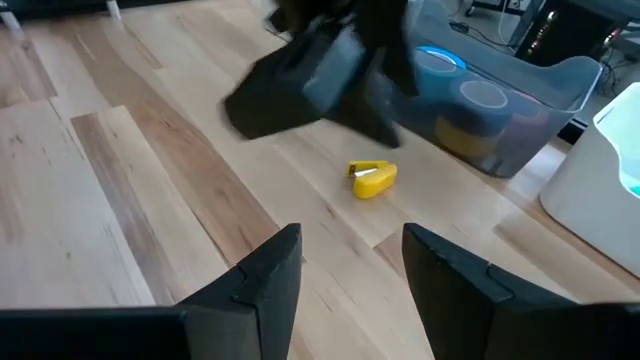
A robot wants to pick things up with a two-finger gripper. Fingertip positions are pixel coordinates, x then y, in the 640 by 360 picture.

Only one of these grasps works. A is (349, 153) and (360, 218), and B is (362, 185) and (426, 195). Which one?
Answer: A

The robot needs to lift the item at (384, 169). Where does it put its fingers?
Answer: [[338, 176], [402, 184]]

